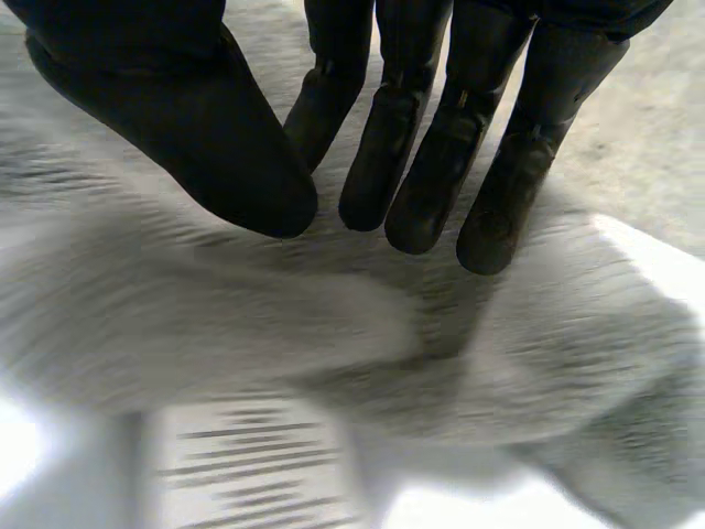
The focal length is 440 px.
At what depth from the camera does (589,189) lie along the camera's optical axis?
1.980 feet

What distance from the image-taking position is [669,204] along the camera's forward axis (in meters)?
0.57

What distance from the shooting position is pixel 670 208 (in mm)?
569

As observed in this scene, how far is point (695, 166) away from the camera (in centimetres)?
54.4

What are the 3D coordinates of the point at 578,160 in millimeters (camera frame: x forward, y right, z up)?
(599, 320, 140)

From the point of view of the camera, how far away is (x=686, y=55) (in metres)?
0.52

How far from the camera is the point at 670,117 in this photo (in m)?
0.54

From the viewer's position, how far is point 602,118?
0.57 metres

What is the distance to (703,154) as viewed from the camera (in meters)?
0.54

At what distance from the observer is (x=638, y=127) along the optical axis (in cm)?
55.7
